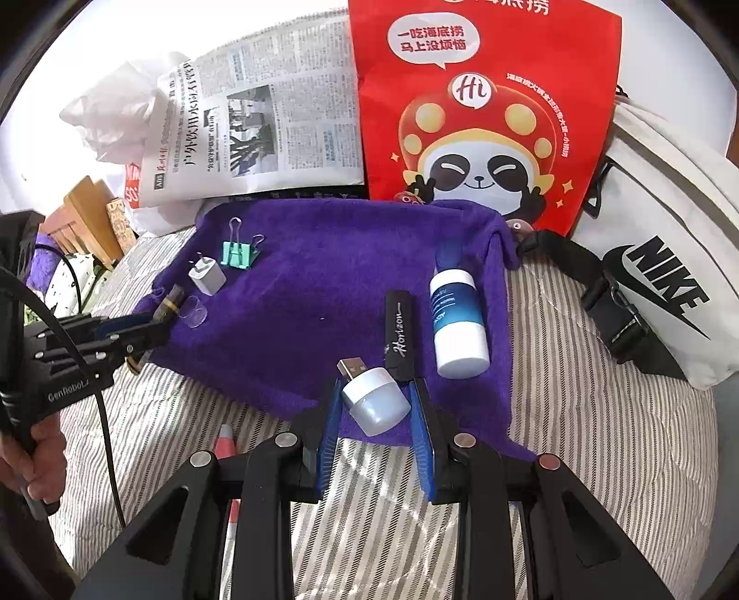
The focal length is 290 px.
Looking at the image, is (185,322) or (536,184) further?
(185,322)

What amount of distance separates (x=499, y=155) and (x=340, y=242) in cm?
17.8

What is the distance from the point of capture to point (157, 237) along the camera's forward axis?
360 mm

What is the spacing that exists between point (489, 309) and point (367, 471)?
141 mm

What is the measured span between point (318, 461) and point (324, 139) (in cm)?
28.4

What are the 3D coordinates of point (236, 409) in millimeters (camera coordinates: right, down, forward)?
(-109, 75, 193)

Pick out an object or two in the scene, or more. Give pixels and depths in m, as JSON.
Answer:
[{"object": "white round USB lamp", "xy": [374, 399], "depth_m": 0.104}]

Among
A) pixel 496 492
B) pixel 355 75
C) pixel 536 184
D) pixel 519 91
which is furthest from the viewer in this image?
pixel 536 184

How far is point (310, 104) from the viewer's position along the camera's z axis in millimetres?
218

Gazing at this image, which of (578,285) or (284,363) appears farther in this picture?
(578,285)

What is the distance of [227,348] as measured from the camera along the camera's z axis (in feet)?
0.727

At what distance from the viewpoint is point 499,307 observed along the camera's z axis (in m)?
0.191

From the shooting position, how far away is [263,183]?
0.277m

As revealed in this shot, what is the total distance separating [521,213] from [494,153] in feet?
0.230

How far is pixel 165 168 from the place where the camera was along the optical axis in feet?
0.740

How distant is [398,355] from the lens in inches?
7.70

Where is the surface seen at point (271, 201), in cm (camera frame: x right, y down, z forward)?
(-11.9, -12.8, 29.2)

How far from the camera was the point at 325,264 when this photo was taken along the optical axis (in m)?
0.268
